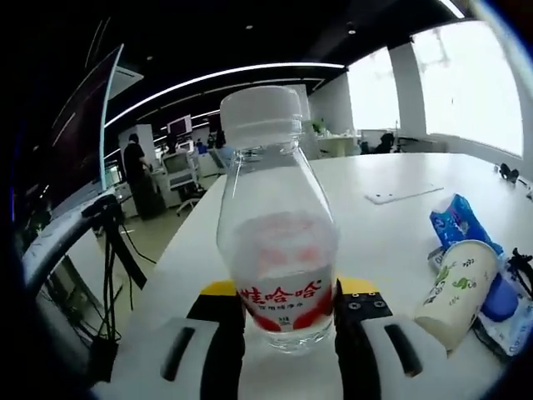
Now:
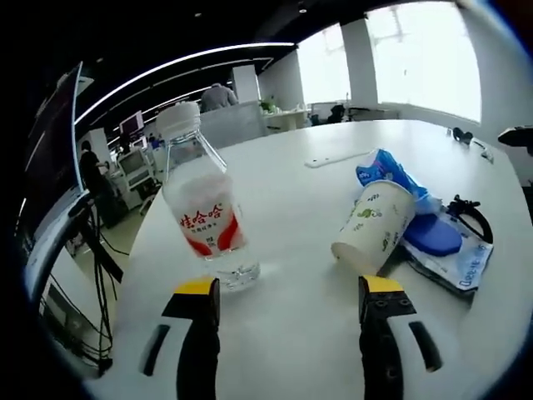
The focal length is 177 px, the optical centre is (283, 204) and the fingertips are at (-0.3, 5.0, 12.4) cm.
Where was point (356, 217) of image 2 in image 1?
[452, 287]
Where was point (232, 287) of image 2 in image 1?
[288, 350]
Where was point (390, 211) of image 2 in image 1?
[482, 279]
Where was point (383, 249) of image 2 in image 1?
[466, 325]
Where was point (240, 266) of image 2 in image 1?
[306, 335]
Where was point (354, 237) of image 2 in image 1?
[449, 313]
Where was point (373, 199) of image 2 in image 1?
[468, 265]
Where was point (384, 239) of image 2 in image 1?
[473, 314]
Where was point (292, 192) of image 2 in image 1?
[356, 231]
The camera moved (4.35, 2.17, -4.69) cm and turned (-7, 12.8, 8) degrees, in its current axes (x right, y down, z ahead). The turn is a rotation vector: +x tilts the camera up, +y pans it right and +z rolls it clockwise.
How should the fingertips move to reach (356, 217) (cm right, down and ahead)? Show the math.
In image 1: (452, 287)
Lens distortion: too large to triangulate
Estimated depth ≈ 15.1 cm
Right of the camera ≈ 6.6 cm
Down from the camera ≈ 1.2 cm
From the fingertips = (right, down, depth) − fingertips = (6.6, 1.2, 15.1) − (-0.3, 5.0, 12.4) = (6.9, -3.8, 2.7) cm
Between the fingers? no
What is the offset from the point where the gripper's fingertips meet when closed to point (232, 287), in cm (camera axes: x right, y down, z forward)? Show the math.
In image 1: (288, 350)
Lens distortion: too large to triangulate
Estimated depth ≈ 16.4 cm
Right of the camera ≈ -5.3 cm
Down from the camera ≈ 8.5 cm
From the fingertips = (right, down, depth) − fingertips = (-5.3, 8.5, 16.4) − (-0.3, 5.0, 12.4) = (-5.0, 3.5, 4.0) cm
Between the fingers? no
